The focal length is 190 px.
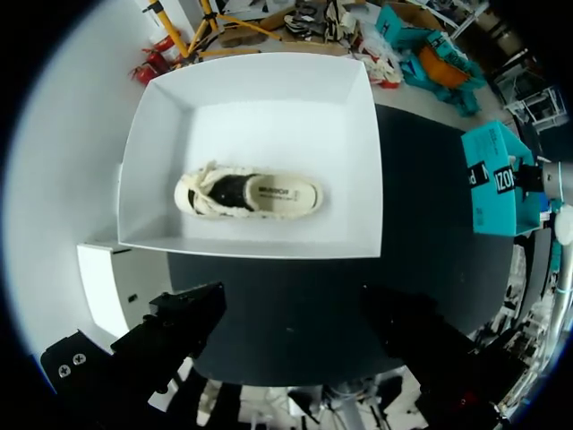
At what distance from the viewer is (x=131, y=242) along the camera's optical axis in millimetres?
233

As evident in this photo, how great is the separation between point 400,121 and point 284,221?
354mm

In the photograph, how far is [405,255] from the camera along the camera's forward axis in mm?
347

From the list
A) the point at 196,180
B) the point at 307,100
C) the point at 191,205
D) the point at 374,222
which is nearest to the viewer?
the point at 374,222

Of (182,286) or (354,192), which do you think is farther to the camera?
(182,286)

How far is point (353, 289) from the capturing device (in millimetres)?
346

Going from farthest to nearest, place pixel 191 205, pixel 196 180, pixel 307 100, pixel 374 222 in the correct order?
pixel 307 100 → pixel 191 205 → pixel 196 180 → pixel 374 222

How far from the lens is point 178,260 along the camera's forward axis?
0.34 meters

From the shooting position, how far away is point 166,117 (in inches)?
11.43

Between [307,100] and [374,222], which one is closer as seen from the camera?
[374,222]

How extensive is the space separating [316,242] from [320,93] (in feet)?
0.96

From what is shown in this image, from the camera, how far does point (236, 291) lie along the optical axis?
1.129ft

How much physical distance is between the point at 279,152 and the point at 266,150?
0.087ft

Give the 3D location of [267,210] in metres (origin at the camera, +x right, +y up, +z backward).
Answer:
(-0.042, 0.017, -0.322)

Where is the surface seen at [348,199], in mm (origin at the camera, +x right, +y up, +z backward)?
(105, 38, -337)

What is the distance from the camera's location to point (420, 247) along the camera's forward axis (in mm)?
347

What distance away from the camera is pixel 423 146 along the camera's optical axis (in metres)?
0.34

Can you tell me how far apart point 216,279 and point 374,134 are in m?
0.37

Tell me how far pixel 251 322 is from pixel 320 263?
18.9cm

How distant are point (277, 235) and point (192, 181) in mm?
178

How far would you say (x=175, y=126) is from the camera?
326 millimetres

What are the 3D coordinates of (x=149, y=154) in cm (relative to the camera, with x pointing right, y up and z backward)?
(-26.6, 12.3, -26.6)
